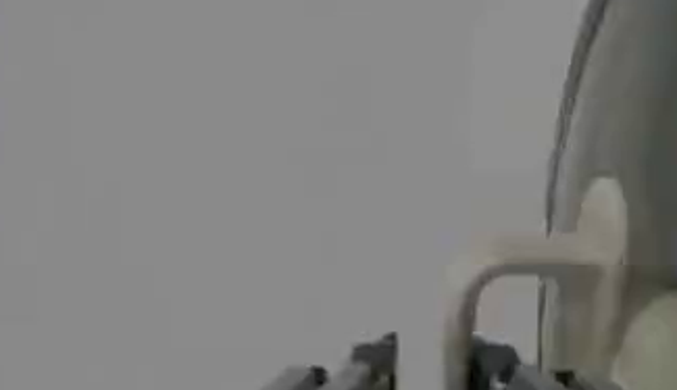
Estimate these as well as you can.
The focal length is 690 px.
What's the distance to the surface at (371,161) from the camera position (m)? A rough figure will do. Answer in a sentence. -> The range from the camera to the surface at (371,161) is 0.51 m.
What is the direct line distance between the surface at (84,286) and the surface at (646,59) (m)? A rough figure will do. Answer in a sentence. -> The estimated distance from the surface at (646,59) to the surface at (84,286) is 0.43 m.
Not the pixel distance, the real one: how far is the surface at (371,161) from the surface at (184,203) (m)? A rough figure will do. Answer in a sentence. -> The surface at (184,203) lies at a distance from the surface at (371,161) of about 0.14 m.
